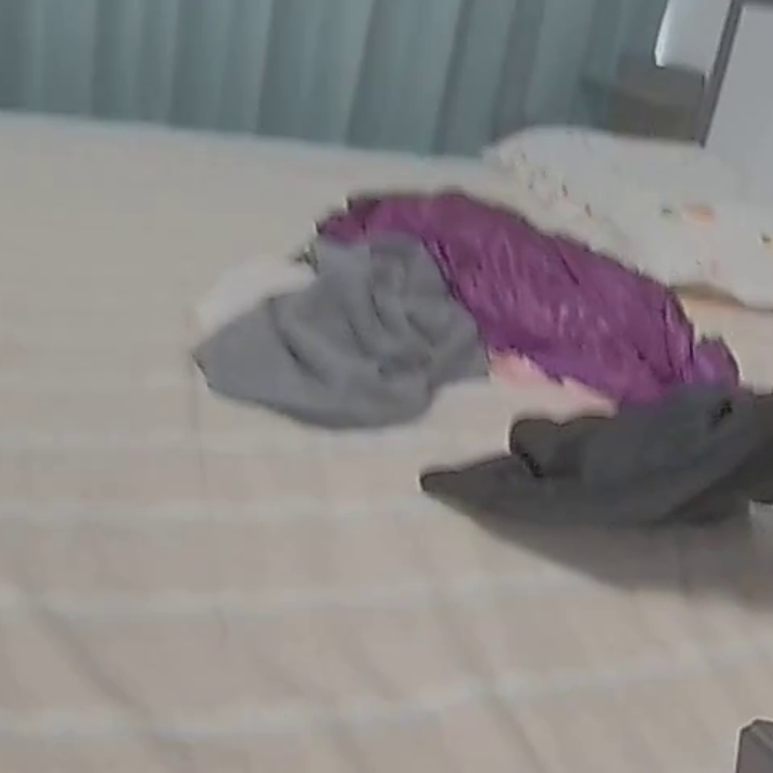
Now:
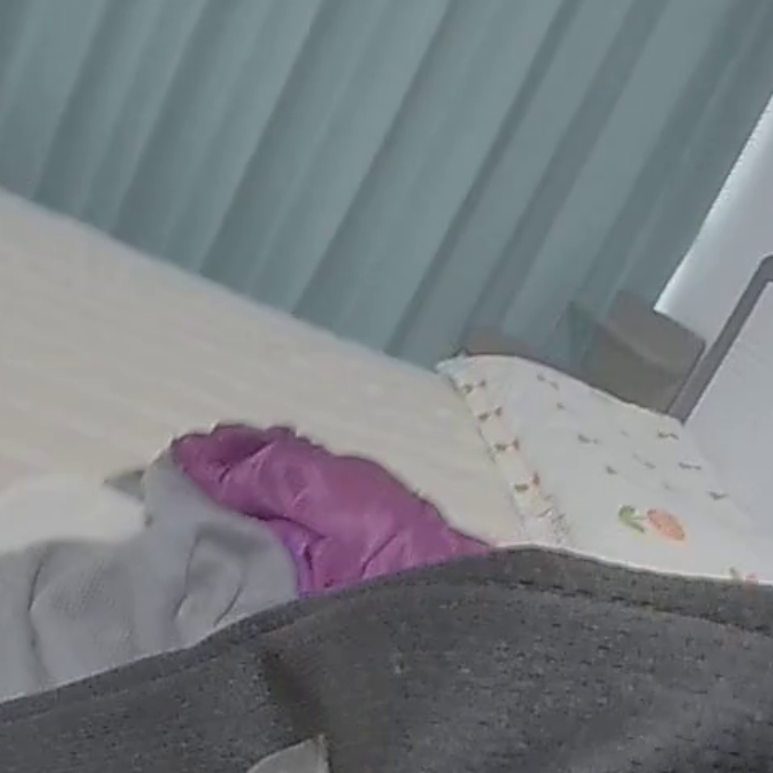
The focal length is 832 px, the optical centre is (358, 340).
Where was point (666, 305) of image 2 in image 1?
[663, 54]
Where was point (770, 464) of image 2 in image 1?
out of view
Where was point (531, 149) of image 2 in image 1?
out of view
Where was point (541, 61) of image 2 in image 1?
out of view
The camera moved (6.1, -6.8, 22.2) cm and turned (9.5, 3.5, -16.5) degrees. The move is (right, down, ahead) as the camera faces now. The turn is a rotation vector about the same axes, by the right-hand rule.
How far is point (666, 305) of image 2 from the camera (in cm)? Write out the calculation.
In image 1: (663, 54)
Lens distortion: too large to triangulate
Estimated depth ≈ 172.3 cm
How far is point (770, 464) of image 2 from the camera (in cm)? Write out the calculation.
In image 1: out of view, so can't triangulate
Estimated depth ≈ 119.4 cm
